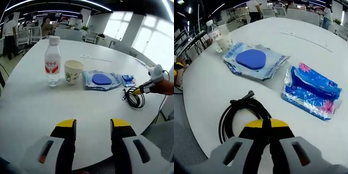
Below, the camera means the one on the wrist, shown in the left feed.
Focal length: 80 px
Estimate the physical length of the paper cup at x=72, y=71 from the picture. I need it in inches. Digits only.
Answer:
3.8
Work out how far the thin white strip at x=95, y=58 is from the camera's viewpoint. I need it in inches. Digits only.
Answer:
23.2
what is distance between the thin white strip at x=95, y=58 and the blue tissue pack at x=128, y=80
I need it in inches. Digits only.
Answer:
12.2
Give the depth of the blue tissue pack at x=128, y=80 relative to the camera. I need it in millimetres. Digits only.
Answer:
450
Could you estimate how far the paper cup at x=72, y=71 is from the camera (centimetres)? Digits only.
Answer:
25.3
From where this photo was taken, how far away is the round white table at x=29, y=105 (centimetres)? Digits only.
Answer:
17.2
